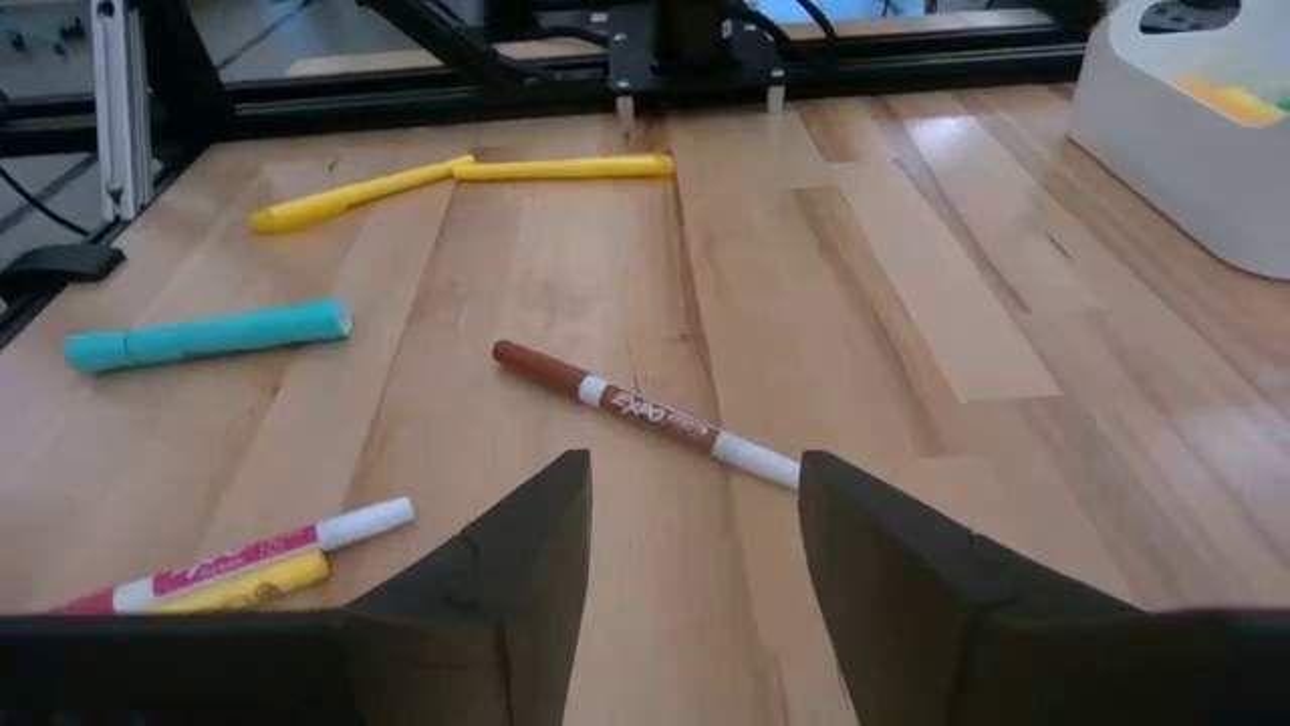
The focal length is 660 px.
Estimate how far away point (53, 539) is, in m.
0.227
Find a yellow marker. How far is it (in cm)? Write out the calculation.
Location: (307, 210)
Edge pixels: (252, 226), (451, 169)
Size in pixels = sqrt((451 - 252)^2 + (226 - 169)^2) = 207 px
Physical size: about 11.9 cm
Depth = focal length * physical size / size in pixels = 660 * 11.9 / 207 = 37.9 cm
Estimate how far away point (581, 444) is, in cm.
24.6
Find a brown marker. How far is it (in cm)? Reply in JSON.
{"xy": [549, 372], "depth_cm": 26.5}
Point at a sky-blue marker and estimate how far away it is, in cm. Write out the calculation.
Location: (315, 321)
Edge pixels: (65, 355), (348, 316)
Size in pixels = sqrt((348 - 65)^2 + (355 - 316)^2) = 286 px
Physical size: about 12.1 cm
Depth = focal length * physical size / size in pixels = 660 * 12.1 / 286 = 27.9 cm
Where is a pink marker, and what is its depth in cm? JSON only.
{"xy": [127, 597], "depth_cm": 20.3}
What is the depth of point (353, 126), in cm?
47.2
